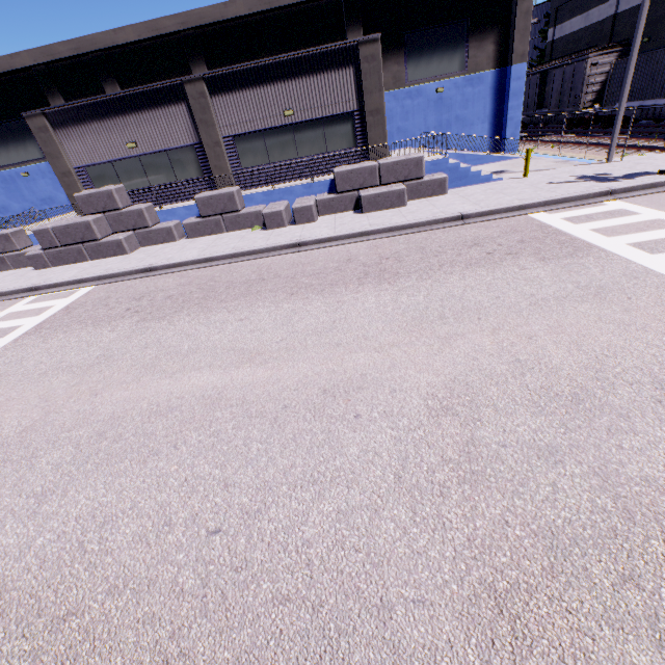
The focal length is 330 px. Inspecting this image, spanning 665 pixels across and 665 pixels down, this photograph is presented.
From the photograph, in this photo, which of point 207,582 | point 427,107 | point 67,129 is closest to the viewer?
point 207,582

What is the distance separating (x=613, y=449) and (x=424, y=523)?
2.33 m

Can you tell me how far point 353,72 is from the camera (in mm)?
15016

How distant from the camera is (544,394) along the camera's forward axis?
4.57 m

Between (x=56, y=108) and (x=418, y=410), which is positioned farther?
(x=56, y=108)

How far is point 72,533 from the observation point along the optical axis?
13.0 ft

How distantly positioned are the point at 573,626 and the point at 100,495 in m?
5.25

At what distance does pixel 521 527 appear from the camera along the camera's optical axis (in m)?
3.22

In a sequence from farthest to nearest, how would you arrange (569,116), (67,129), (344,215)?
1. (569,116)
2. (67,129)
3. (344,215)

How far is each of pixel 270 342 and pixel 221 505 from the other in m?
3.58

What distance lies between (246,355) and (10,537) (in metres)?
4.01

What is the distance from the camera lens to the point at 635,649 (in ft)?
7.90

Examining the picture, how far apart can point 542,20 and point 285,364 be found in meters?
56.5

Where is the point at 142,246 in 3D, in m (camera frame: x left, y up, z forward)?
(9.39, 4.25, 16.47)

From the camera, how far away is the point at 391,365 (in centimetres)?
568

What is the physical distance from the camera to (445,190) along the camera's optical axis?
591 inches

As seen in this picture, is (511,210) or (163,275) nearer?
(511,210)

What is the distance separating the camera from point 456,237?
10.7 m

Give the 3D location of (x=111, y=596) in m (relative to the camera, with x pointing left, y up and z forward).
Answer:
(2.19, -2.63, 3.30)

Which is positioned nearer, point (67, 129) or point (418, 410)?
point (418, 410)

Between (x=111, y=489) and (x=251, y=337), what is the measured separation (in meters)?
3.72

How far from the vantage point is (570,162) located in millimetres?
17031

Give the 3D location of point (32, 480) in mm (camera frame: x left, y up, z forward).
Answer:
(4335, -2141, 4809)
